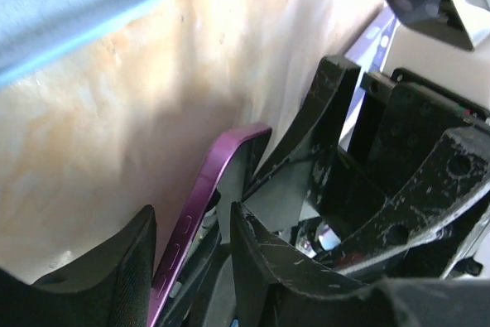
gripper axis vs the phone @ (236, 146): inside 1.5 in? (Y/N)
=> Y
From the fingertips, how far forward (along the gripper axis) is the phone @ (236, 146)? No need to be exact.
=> around 0.03 m
